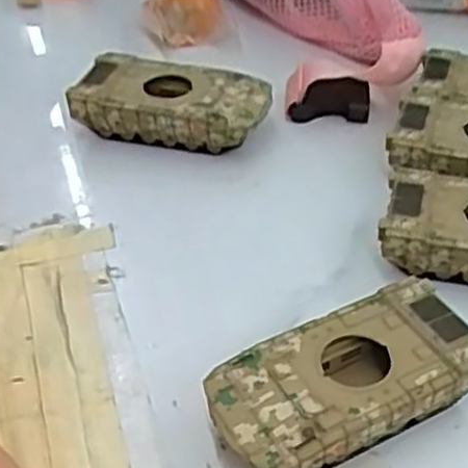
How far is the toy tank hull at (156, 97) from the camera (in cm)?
41.5
